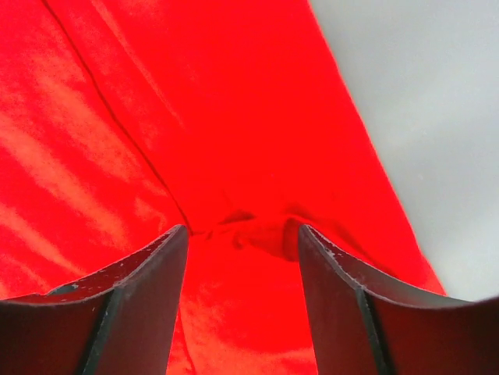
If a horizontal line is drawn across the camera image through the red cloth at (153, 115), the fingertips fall below it.
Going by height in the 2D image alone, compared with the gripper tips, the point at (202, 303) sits lower.
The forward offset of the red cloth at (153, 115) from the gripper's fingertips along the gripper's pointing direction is 5.1 cm.
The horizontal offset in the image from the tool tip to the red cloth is 4.6 cm left.
